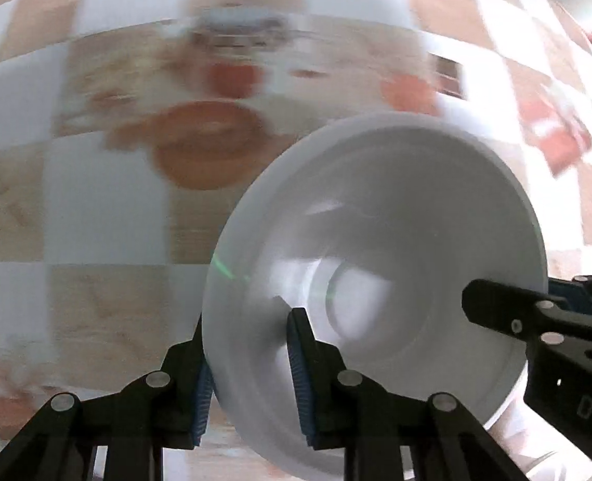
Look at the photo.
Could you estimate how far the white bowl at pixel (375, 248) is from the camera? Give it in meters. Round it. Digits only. 0.13
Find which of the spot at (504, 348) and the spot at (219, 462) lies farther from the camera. spot at (219, 462)
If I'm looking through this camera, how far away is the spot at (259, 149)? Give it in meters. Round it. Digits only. 0.13
